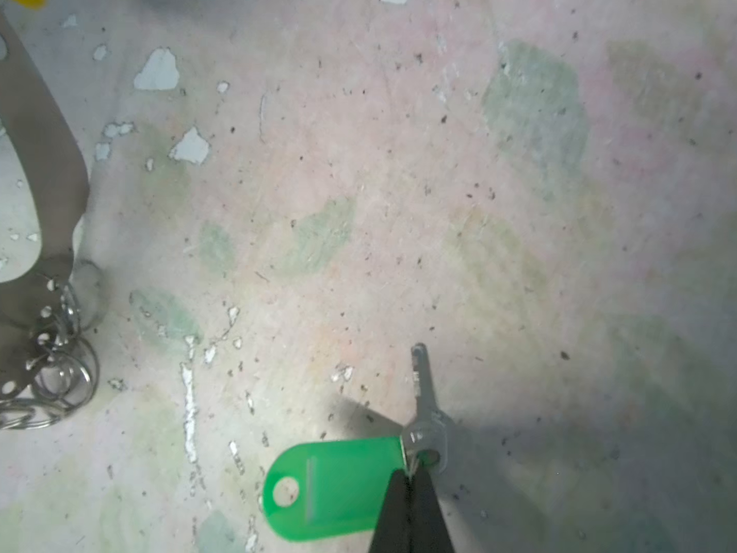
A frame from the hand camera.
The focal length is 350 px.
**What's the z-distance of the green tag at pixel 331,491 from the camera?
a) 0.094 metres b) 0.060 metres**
a

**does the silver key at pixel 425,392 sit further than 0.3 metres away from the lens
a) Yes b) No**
b

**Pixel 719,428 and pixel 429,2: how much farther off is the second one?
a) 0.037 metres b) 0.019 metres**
a

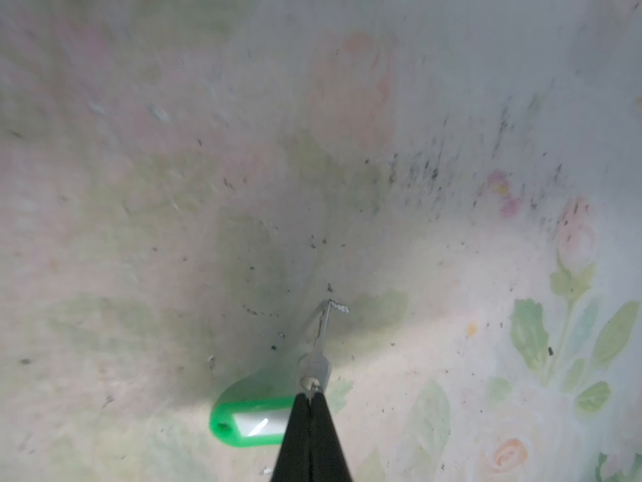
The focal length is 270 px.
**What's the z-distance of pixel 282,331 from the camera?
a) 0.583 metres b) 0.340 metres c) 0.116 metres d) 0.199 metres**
c

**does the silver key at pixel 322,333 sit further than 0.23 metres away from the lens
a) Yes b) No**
b

